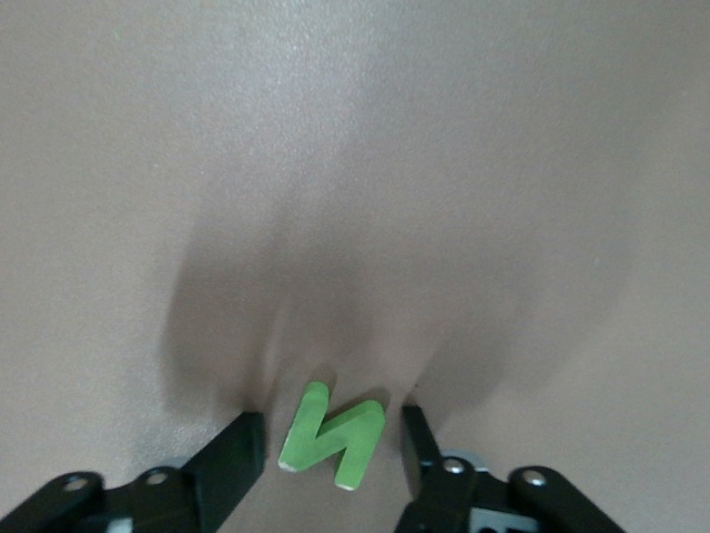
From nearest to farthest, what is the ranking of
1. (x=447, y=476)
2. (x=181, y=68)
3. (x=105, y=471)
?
1. (x=447, y=476)
2. (x=181, y=68)
3. (x=105, y=471)

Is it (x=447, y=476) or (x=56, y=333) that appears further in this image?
(x=56, y=333)

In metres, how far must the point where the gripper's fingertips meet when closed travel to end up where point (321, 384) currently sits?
0.027

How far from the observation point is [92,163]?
0.432ft

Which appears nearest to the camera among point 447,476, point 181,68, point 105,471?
point 447,476

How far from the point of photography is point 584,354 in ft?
0.500

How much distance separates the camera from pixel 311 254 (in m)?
0.140

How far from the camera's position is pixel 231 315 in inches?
5.61

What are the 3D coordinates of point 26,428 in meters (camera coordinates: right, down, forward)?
(-0.114, 0.055, 0.146)

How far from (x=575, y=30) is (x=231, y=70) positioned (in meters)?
0.107

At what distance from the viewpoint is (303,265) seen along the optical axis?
14.1 centimetres

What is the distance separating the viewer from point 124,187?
133mm

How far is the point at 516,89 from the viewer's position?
0.442 ft

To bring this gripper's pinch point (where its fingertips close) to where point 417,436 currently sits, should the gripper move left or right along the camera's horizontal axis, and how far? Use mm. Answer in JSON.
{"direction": "right", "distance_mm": 29}

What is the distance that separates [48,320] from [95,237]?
0.033 m

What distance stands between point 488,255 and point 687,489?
0.125m

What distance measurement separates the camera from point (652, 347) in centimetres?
15.3

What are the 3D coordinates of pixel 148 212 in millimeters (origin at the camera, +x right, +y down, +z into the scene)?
(-66, -18, 135)

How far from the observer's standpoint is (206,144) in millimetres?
133

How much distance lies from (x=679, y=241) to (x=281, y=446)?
15.6cm

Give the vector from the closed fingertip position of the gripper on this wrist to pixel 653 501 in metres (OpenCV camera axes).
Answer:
(0.126, 0.031, 0.002)

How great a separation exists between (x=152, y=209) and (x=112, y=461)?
0.090 meters

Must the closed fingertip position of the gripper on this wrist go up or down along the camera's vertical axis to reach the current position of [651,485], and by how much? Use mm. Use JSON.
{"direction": "down", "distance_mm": 24}

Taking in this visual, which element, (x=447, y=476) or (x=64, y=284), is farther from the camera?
(x=64, y=284)

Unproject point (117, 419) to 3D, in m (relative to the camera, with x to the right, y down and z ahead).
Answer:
(-0.083, 0.052, 0.147)

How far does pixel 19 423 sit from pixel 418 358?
138 mm
